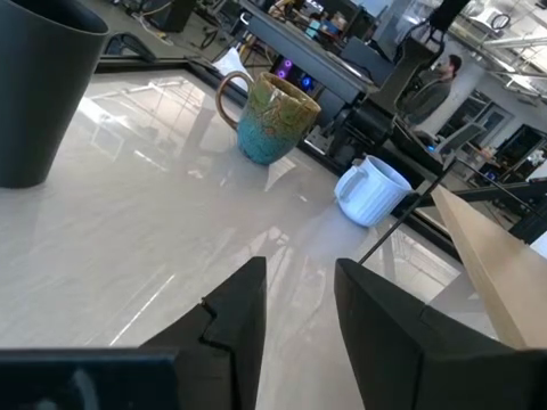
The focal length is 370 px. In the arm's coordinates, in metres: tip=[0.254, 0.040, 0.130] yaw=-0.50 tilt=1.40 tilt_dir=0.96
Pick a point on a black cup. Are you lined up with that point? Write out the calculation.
Black cup: pixel (33, 39)
Going straight down, the gripper lands: below the image
Error right in the image ≈ -0.150 m
Error up in the image ≈ 0.149 m
Image right, in the arm's axes = (cos(yaw), sin(yaw)) = (cos(-0.50), sin(-0.50)) = (0.878, -0.479)
Image up, in the arm's axes = (-sin(yaw), cos(yaw)) = (0.479, 0.878)
Move = error right · image right + error up · image up = -0.150 · (0.878, -0.479) + 0.149 · (0.479, 0.878) = (-0.060, 0.203) m
Target = tip + move = (0.254, 0.040) + (-0.060, 0.203) = (0.194, 0.243) m
Distance to move = √((-0.060)² + 0.203²) = 0.212 m
Lined up (within 0.02 m)? 0.212 ≥ 0.02, so no
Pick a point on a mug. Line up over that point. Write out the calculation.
Mug: pixel (279, 114)
Going straight down, the gripper lands: below the image
Error right in the image ≈ 0.047 m
Error up in the image ≈ 0.419 m
Image right, in the arm's axes = (cos(yaw), sin(yaw)) = (cos(-0.50), sin(-0.50)) = (0.878, -0.479)
Image up, in the arm's axes = (-sin(yaw), cos(yaw)) = (0.479, 0.878)
Move = error right · image right + error up · image up = 0.047 · (0.878, -0.479) + 0.419 · (0.479, 0.878) = (0.242, 0.345) m
Target = tip + move = (0.254, 0.040) + (0.242, 0.345) = (0.496, 0.385) m
Distance to move = √(0.242² + 0.345²) = 0.421 m
Already lined up (within 0.02 m)? 0.421 ≥ 0.02, so no
